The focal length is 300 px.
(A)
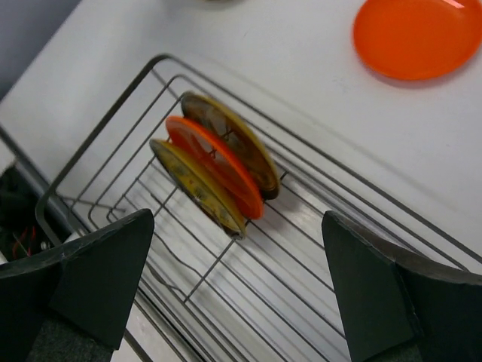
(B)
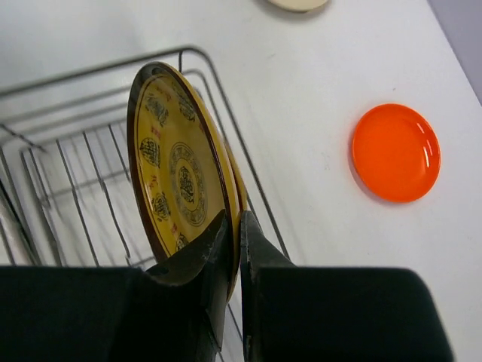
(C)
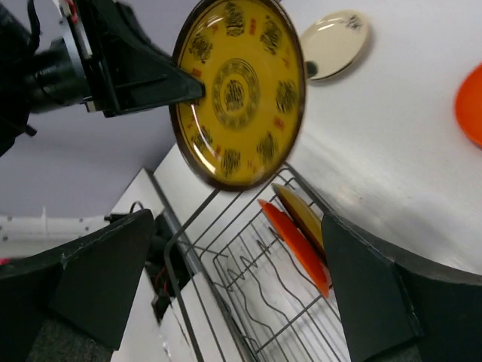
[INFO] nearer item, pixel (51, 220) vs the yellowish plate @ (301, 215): yellowish plate @ (301, 215)
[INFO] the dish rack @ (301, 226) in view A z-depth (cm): 36.2
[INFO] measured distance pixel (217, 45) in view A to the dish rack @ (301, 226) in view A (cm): 31.1
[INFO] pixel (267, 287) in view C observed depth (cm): 46.7
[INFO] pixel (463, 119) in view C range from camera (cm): 36.9
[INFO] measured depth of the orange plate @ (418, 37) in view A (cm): 37.2
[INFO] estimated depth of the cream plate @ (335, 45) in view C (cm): 55.5
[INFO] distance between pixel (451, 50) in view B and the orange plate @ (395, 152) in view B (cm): 22.6
